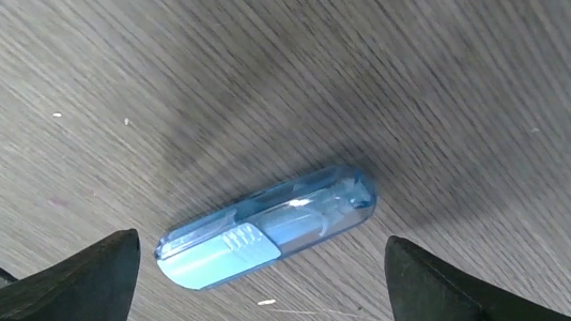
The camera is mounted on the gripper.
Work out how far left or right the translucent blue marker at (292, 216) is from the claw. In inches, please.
0.4 in to the right
